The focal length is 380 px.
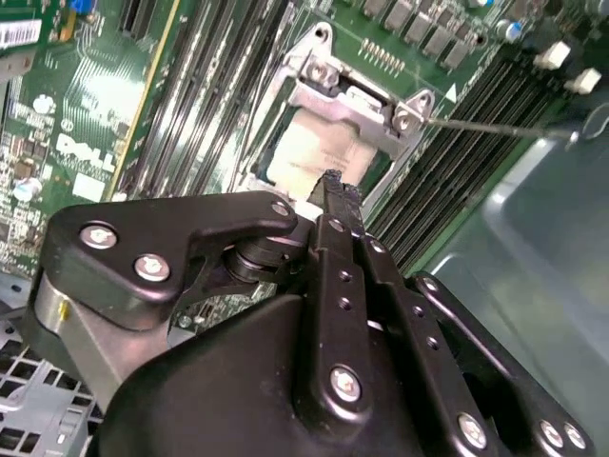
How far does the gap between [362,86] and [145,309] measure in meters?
0.137

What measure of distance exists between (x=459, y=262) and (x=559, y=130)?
0.081m

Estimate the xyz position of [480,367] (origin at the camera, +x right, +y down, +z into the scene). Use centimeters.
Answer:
(4.6, 3.7, 9.7)

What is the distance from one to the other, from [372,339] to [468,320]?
3.7cm

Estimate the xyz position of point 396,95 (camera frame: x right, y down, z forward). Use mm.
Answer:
(43, -60, 172)

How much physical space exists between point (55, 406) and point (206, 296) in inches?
7.86

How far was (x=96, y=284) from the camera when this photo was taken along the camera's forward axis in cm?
6.5

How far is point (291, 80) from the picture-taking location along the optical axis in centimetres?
16.4

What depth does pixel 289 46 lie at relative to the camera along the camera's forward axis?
0.516 ft

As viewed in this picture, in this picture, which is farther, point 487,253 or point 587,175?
point 487,253

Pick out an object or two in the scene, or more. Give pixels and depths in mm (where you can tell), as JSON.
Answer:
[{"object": "silver cpu cover", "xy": [354, 104], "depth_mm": 161}, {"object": "thin wire locking lever", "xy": [495, 129]}]

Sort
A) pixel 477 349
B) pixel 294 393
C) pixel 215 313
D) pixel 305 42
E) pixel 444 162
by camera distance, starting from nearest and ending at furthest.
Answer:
pixel 294 393 → pixel 477 349 → pixel 305 42 → pixel 444 162 → pixel 215 313

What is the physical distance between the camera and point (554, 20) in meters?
0.159

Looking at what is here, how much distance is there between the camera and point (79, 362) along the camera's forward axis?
6.9 cm

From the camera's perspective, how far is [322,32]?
157mm

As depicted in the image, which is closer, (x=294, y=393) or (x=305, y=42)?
(x=294, y=393)

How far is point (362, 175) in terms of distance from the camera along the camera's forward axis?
18.4 cm

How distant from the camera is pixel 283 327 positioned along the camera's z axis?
79mm
